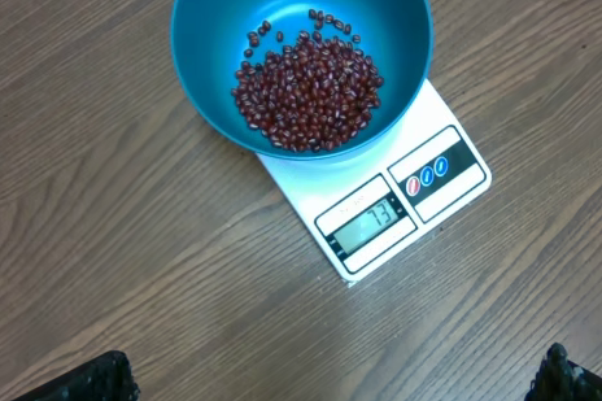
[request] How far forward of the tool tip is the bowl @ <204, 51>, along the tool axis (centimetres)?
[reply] around 25.3 centimetres
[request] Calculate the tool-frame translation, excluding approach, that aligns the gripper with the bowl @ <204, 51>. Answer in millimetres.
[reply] left by 98 millimetres, up by 53 millimetres
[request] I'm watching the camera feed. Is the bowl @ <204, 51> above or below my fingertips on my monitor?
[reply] above
